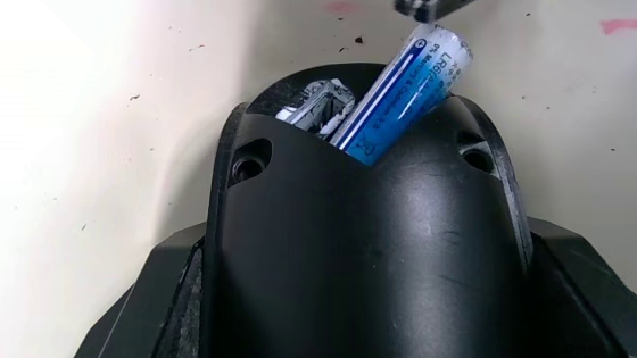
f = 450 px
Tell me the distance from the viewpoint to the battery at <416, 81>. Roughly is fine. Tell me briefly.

The estimated depth of the battery at <416, 81> from the camera is 9 cm.

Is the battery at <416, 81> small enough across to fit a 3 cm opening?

yes

